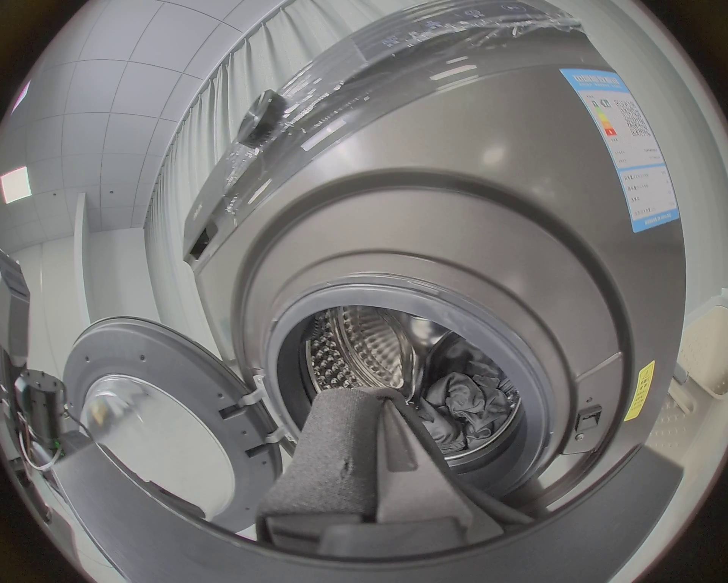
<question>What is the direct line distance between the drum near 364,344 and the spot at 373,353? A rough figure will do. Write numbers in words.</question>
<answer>Thirty-two millimetres.</answer>
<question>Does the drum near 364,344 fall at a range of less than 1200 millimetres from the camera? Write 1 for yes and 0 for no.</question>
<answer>1</answer>
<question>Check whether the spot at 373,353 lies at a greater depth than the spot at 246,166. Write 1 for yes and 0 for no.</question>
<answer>1</answer>
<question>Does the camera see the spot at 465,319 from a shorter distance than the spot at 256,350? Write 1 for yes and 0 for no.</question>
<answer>1</answer>
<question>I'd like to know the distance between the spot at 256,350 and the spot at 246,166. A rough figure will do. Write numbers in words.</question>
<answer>Two hundred twenty-five millimetres.</answer>
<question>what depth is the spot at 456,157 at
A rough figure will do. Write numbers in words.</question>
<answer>Ninety-two millimetres.</answer>
